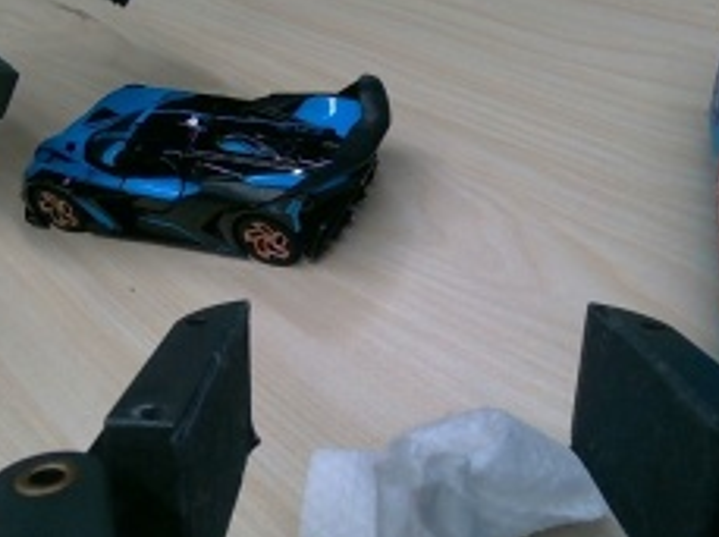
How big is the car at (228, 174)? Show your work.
Actual size ≈ 13.1 cm
Edges: (22, 183), (374, 169)
Apparent size = √((374 − 22)² + (183 − 169)²) = 352 px
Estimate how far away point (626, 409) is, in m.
0.09
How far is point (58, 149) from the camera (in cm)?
26.2
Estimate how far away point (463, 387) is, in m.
0.19
